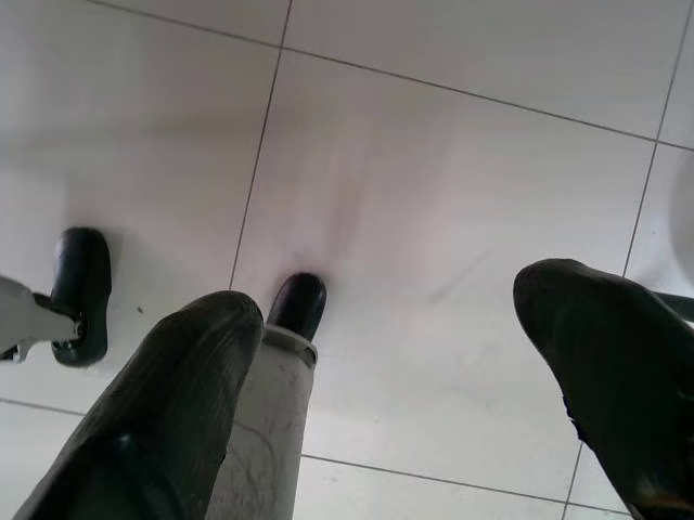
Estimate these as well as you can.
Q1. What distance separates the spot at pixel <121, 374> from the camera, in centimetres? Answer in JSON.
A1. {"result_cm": 6.4}

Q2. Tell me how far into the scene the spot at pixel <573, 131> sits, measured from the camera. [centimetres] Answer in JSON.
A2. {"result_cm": 64.0}

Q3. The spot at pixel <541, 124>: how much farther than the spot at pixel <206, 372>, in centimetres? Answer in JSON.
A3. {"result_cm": 56.5}

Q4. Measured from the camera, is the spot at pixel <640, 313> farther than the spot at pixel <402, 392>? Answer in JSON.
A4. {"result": false}

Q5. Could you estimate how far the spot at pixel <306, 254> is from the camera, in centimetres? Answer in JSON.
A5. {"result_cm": 62.3}

